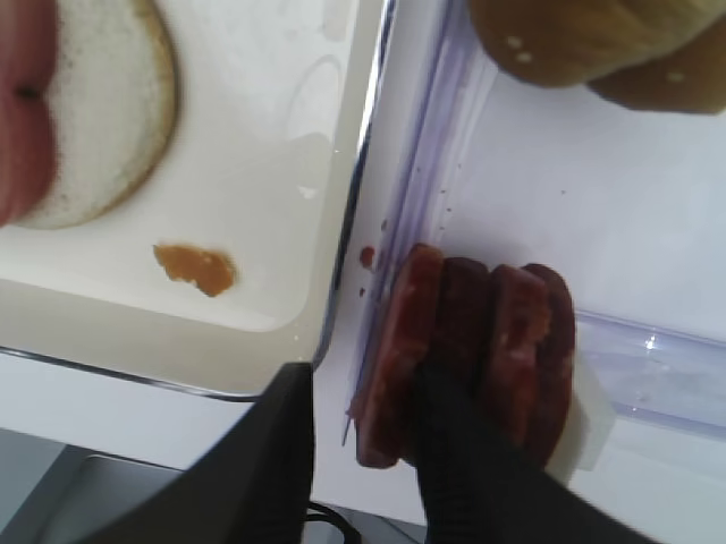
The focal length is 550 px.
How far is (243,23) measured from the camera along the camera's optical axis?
0.151 metres

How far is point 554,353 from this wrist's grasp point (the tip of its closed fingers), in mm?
45

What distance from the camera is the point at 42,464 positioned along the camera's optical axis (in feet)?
1.353

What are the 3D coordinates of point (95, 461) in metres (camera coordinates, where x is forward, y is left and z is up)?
(0.425, 0.206, -0.158)

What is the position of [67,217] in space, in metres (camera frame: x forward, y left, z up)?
(0.164, 0.087, 0.011)

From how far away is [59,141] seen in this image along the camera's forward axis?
155 mm

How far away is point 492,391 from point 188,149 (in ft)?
0.362

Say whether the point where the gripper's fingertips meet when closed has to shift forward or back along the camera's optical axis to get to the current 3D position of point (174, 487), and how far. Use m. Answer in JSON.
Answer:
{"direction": "back", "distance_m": 0.045}

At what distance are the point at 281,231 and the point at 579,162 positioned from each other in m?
0.091

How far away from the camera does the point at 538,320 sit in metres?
0.125

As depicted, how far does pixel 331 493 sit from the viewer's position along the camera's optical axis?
217 millimetres

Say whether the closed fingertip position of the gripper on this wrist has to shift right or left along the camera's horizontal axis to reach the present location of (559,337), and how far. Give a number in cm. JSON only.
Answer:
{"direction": "right", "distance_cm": 4.5}

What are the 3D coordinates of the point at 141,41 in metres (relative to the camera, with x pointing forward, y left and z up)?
(0.145, 0.058, 0.055)

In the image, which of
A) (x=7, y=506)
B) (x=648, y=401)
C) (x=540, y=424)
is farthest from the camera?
(x=7, y=506)

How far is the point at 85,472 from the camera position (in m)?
0.416

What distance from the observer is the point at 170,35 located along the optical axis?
15.3cm

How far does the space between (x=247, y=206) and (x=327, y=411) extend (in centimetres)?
8.2

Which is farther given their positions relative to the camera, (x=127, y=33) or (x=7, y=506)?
(x=7, y=506)

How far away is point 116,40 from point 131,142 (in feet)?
0.086

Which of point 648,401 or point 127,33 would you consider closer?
point 127,33

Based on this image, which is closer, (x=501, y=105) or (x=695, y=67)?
(x=695, y=67)

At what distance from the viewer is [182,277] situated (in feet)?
0.596

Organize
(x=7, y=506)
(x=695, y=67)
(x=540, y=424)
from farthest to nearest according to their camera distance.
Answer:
(x=7, y=506)
(x=540, y=424)
(x=695, y=67)

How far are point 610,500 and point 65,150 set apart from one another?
21.7cm

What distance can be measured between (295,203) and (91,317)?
0.080m

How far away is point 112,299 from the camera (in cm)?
18.9

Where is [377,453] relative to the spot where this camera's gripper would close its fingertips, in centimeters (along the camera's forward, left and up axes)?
(1.6, -0.3, -1.6)
